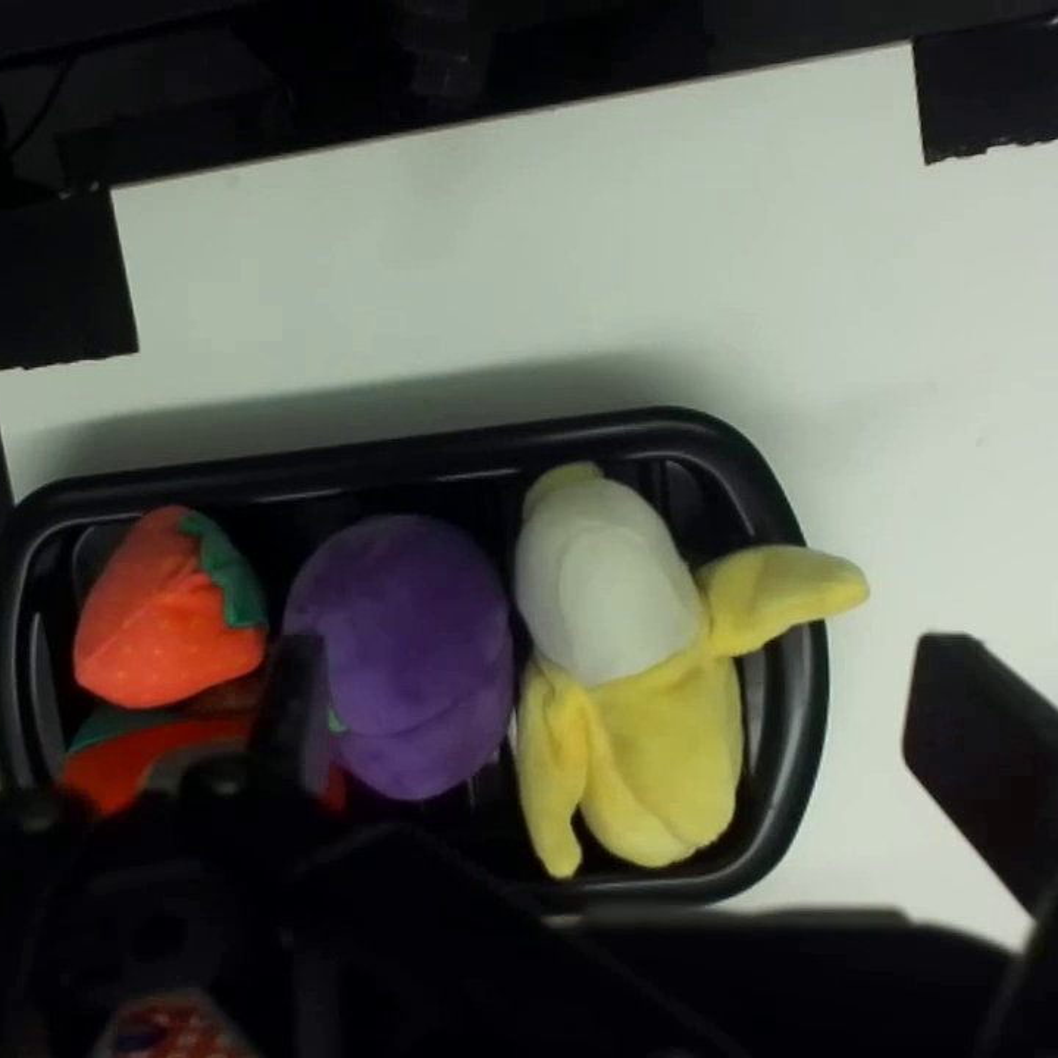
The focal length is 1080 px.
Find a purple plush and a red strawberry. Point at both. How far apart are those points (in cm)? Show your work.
Purple plush: pixel (407, 632), depth ~ 28.2 cm
Red strawberry: pixel (169, 610), depth ~ 29.7 cm
Difference across the image ~ 6.6 cm
Depth difference = 29.7 - 28.2 = 1.5 cm
Straight-line distance = sqrt(difference across the image**2 + depth difference**2) = sqrt(6.6**2 + 1.5**2) = 6.8 cm
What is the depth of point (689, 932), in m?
0.10
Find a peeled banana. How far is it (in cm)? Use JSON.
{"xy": [651, 735], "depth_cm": 28.8}
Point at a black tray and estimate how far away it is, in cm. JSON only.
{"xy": [371, 457], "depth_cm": 31.5}
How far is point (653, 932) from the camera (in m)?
0.10
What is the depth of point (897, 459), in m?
0.33
